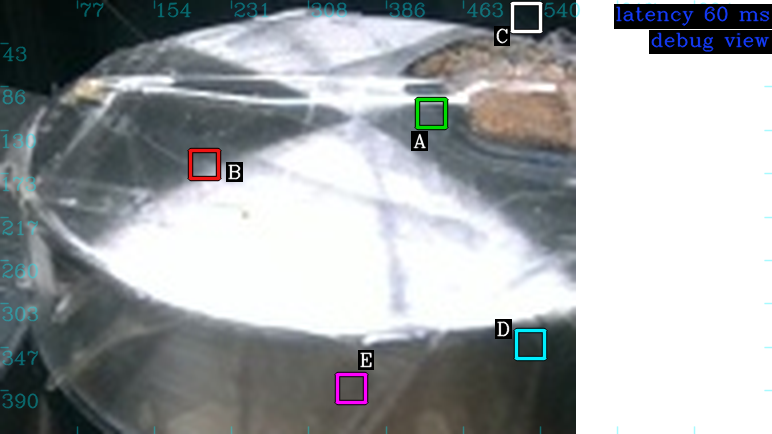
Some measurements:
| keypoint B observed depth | 0.074 m |
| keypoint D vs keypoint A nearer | Keypoint D |
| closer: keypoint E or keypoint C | Keypoint E |
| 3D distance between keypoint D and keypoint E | 0.013 m |
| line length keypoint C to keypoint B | 1.929 m |
